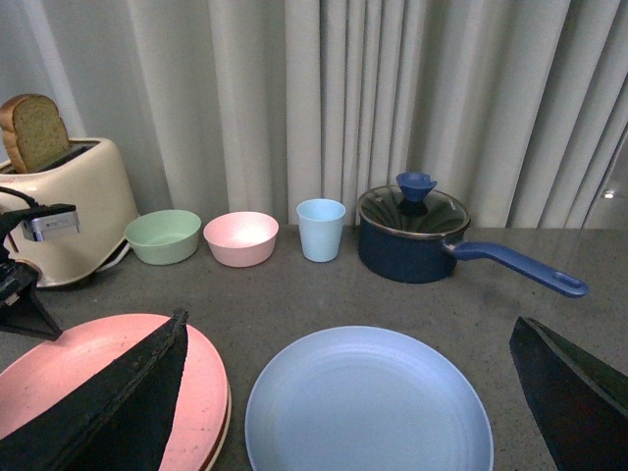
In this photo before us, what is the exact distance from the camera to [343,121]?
619 millimetres

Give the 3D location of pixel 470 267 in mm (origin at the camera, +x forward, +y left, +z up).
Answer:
(610, -244, -42)

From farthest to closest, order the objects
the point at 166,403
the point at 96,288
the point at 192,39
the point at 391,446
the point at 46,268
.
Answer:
1. the point at 192,39
2. the point at 96,288
3. the point at 46,268
4. the point at 391,446
5. the point at 166,403

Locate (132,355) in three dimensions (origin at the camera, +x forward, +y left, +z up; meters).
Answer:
(0.080, 0.037, -0.024)

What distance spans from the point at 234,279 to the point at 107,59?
1.325 ft

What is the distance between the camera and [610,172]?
2.194 ft

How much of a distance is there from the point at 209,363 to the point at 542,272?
0.375m

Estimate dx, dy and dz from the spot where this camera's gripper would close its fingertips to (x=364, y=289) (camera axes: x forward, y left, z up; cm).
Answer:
(46.0, -6.4, -4.8)

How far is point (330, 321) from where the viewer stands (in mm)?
503

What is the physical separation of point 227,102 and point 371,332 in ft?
1.341

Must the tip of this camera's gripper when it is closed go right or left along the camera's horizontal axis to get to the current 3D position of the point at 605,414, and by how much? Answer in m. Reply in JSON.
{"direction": "right", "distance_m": 0.047}

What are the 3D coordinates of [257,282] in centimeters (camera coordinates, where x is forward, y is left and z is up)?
(57.2, 8.3, -6.1)

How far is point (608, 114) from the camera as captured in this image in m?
0.600

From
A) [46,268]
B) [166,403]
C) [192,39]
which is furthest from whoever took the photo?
[192,39]

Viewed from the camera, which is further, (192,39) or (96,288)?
(192,39)

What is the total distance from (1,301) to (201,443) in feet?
0.723

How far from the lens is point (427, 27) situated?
0.563 meters

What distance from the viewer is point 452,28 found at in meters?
0.568

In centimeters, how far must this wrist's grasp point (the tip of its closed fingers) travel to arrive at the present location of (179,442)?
31.9

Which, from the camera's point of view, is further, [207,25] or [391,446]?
[207,25]

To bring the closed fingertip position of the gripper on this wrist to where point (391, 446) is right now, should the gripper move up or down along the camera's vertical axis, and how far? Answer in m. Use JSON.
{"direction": "down", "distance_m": 0.165}

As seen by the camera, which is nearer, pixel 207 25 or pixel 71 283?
pixel 71 283

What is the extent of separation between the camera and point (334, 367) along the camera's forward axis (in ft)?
1.406

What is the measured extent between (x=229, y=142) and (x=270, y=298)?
0.903ft

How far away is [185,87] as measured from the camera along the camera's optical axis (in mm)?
624

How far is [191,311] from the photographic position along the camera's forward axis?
51.5cm

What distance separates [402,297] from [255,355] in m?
0.220
